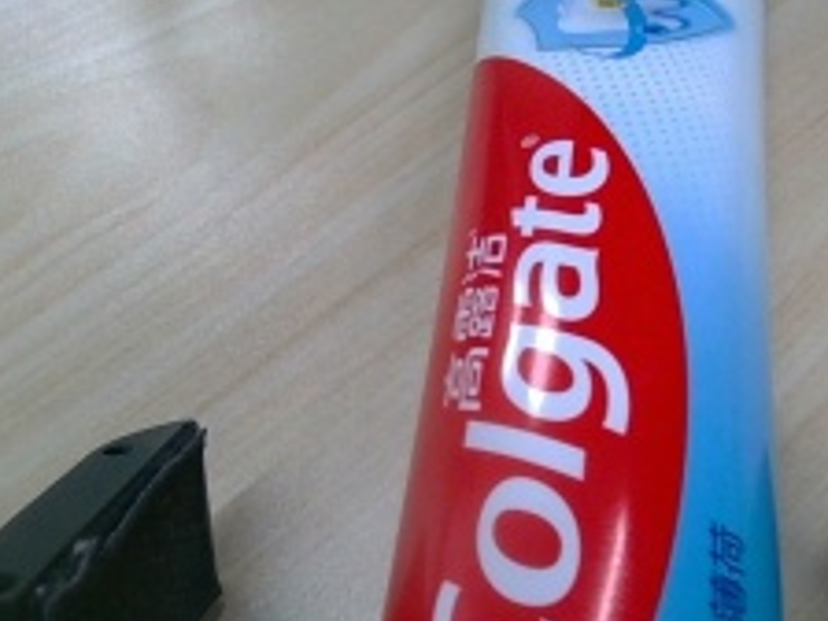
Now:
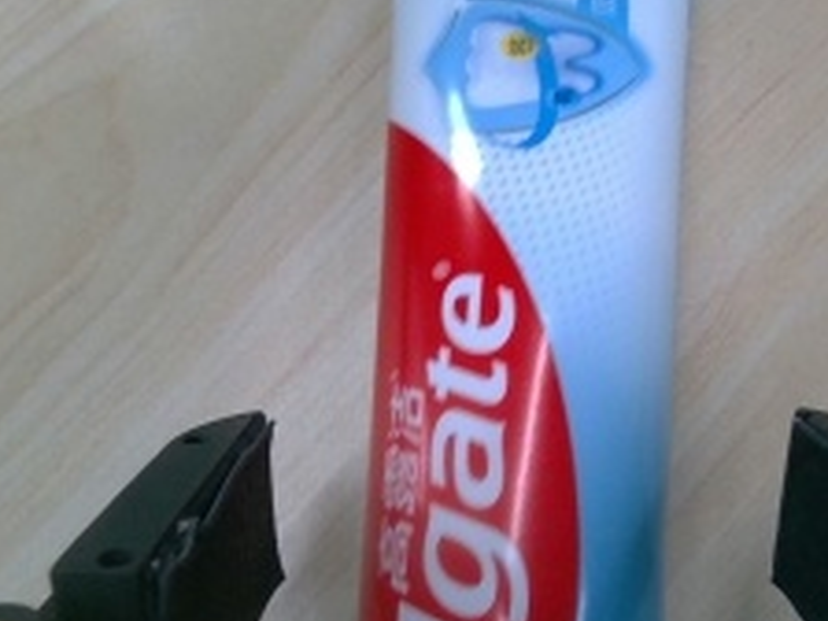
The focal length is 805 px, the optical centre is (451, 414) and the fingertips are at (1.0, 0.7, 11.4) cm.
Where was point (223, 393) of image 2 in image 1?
[271, 316]
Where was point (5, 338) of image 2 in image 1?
[53, 249]
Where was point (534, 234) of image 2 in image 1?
[627, 113]
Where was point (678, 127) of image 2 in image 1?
[760, 71]
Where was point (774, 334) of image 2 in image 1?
out of view
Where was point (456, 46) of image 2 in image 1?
out of view
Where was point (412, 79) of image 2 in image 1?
[504, 19]
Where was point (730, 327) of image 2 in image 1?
[812, 293]
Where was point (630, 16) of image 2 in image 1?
out of view
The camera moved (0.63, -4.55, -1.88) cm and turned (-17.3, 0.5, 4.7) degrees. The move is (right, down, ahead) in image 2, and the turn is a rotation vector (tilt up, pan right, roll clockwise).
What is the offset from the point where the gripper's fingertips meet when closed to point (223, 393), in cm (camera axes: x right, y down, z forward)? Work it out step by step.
Match in image 1: (271, 316)
Lens distortion: small
With the camera's turn undone = (271, 316) rotated by (17.3, -0.5, -4.7) degrees = (229, 69)
Disparity in y = 69 - 393 = -324 px
Pixels from centre = 69 - 414 = -345 px
Depth = (focal length · move down - pixels from centre · move ahead) / disparity = (805 · (-4.55) - (-345) · (-1.88)) / (-324) = (-3662.75 - 648.6) / (-324) = -4311.35 / (-324) = 13.3 cm
Right of the camera = (x - centre x) · depth / focal length = (223 - 451) · 13.3 / 805 = -3.8 cm
Down from the camera = (y - centre y) · depth / focal length = (393 - 414) · 13.3 / 805 = -0.3 cm
From the fingertips = (right, down, depth) - fingertips = (-3.8, -0.3, 13.3) - (1.0, 0.7, 11.4) = (-4.8, -1.0, 1.9) cm
Is that point where the fingertips would close? no
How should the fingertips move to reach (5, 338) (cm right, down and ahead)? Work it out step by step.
Match in image 1: (53, 249)
Lens distortion: small
With the camera's turn undone = (53, 249) rotated by (17.3, -0.5, -4.7) degrees = (-25, 8)
Disparity in y = 8 - 338 = -330 px
Pixels from centre = 8 - 414 = -406 px
Depth = (focal length · move down - pixels from centre · move ahead) / disparity = (805 · (-4.55) - (-406) · (-1.88)) / (-330) = (-3662.75 - 763.28) / (-330) = -4426.03 / (-330) = 13.4 cm
Right of the camera = (x - centre x) · depth / focal length = (5 - 451) · 13.4 / 805 = -7.4 cm
Down from the camera = (y - centre y) · depth / focal length = (338 - 414) · 13.4 / 805 = -1.3 cm
From the fingertips = (right, down, depth) - fingertips = (-7.4, -1.3, 13.4) - (1.0, 0.7, 11.4) = (-8.4, -2.0, 2.0) cm
Is that point where the fingertips would close? no
